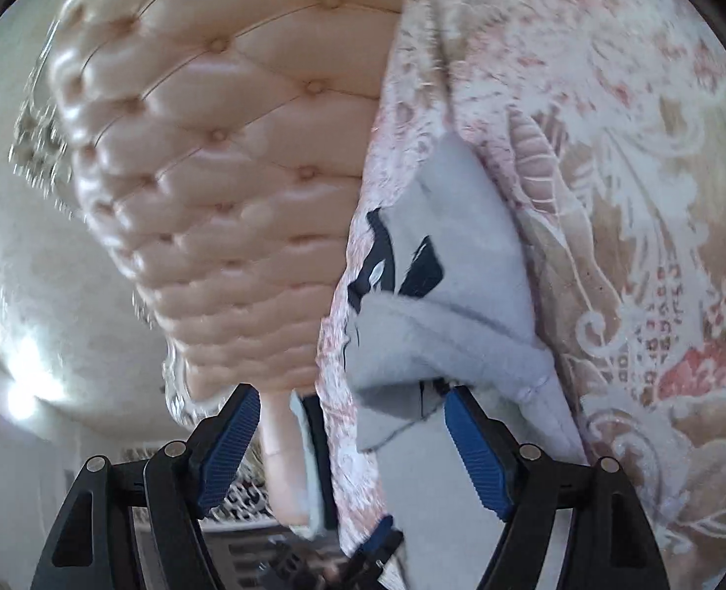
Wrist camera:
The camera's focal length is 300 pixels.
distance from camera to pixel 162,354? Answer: 1102 mm
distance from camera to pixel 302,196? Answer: 432 mm
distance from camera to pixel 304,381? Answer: 900 mm
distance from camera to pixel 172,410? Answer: 1001 mm
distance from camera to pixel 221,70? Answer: 268 mm
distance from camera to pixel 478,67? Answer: 135 mm
